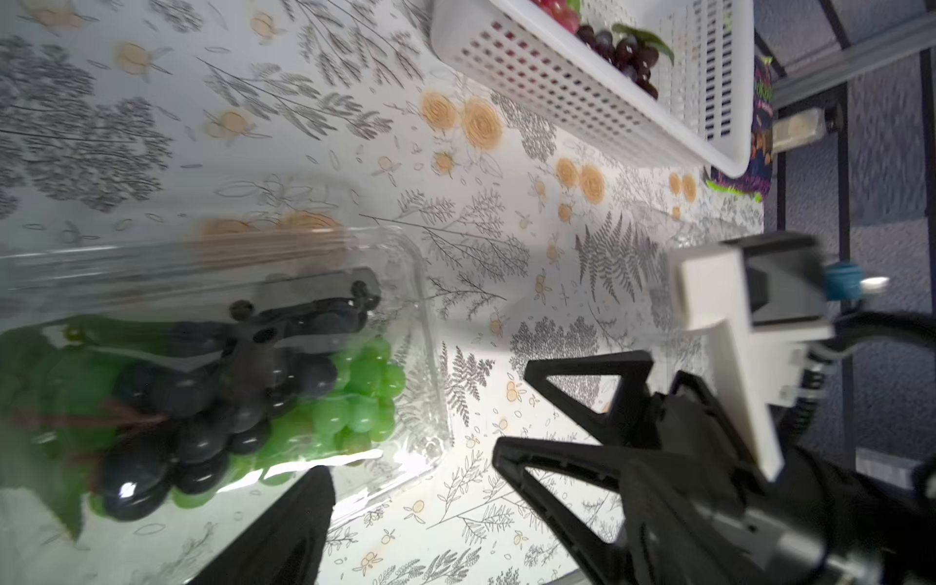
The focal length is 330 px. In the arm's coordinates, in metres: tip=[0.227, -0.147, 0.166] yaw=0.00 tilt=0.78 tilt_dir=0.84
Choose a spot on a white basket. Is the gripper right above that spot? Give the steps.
White basket: pixel (502, 41)
Spot straight below the gripper: (371, 403)
Error right in the picture ~ 0.074 m
Error up in the picture ~ 0.212 m
Picture right, in the arm's axes = (cos(yaw), sin(yaw)) = (cos(0.00), sin(0.00)) = (1.000, 0.000)
Picture up, in the arm's axes = (-sin(yaw), cos(yaw)) = (0.000, 1.000)
Move = error right * picture right + error up * picture up = 0.074 * (1.000, 0.000) + 0.212 * (0.000, 1.000) = (0.074, 0.212) m
Goal = tip + move = (0.227, -0.147) + (0.074, 0.212) = (0.301, 0.065) m
Length of the move = sqrt(0.074**2 + 0.212**2) = 0.225 m
Lined up (within 0.02 m)? 0.225 >= 0.02, so no
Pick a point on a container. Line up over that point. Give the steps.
Container: pixel (206, 366)
Spot straight below the gripper: (371, 403)
Error right in the picture ~ -0.070 m
Error up in the picture ~ 0.025 m
Picture right, in the arm's axes = (cos(yaw), sin(yaw)) = (cos(0.00), sin(0.00)) = (1.000, 0.000)
Picture up, in the arm's axes = (-sin(yaw), cos(yaw)) = (0.000, 1.000)
Move = error right * picture right + error up * picture up = -0.070 * (1.000, 0.000) + 0.025 * (0.000, 1.000) = (-0.070, 0.025) m
Goal = tip + move = (0.227, -0.147) + (-0.070, 0.025) = (0.157, -0.122) m
Length of the move = sqrt((-0.070)**2 + 0.025**2) = 0.074 m
Already lined up (within 0.02 m)? 0.074 >= 0.02, so no
